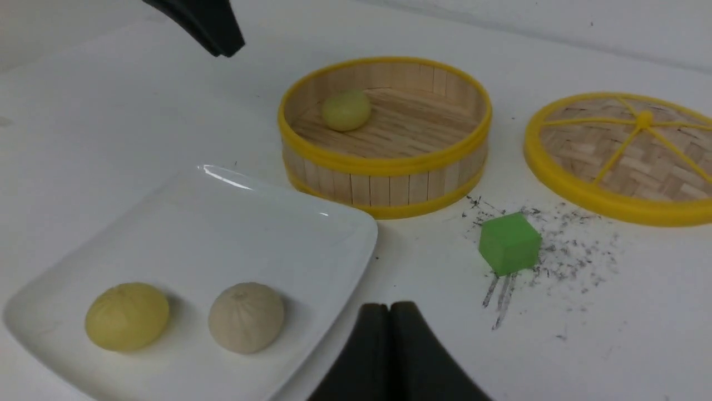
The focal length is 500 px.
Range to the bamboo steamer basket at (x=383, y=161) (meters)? 0.442 m
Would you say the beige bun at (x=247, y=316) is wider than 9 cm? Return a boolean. false
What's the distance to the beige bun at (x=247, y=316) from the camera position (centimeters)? 35.5 cm
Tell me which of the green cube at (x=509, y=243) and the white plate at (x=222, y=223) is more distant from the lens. the white plate
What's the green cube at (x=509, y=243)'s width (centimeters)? 5.1 cm
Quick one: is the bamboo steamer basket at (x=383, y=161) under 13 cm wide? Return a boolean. false
